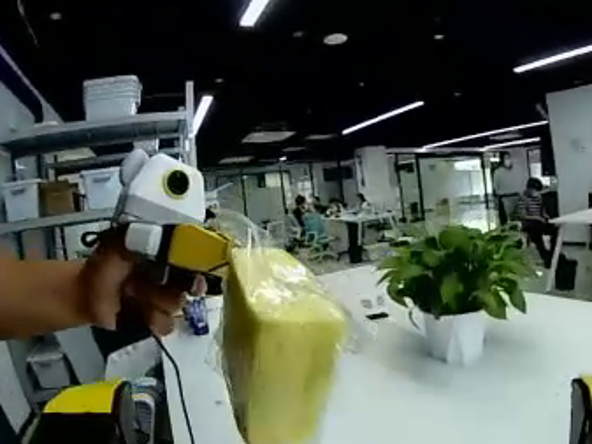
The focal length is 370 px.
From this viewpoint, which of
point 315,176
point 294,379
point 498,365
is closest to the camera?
point 294,379

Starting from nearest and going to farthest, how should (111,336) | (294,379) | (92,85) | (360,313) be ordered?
(294,379) < (360,313) < (111,336) < (92,85)

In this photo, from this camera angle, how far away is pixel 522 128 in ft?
16.489

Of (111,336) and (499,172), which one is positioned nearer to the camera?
(111,336)

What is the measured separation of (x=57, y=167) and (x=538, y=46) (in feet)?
16.823

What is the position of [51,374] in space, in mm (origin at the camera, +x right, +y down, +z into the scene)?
(-1730, 1022, 1987)

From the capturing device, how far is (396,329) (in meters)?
1.047

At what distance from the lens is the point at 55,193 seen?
1.958 m

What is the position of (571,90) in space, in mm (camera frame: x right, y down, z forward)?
(4175, -2096, 4282)

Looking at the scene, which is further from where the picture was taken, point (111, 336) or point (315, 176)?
point (315, 176)

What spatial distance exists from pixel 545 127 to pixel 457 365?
5.857 meters

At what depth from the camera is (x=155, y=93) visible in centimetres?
413.6

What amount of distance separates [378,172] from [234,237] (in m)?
5.697

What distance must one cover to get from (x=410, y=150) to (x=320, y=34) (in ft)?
9.674

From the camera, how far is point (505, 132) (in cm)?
508.8

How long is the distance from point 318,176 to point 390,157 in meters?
1.206

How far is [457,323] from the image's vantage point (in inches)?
28.65

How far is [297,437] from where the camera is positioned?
147 millimetres

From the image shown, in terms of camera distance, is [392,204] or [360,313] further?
[392,204]

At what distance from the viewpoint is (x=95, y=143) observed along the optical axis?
2.425 metres

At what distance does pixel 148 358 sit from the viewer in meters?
1.326

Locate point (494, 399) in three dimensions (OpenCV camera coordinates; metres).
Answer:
(0.364, 0.342, 0.569)

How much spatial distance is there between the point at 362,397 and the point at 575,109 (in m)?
5.837
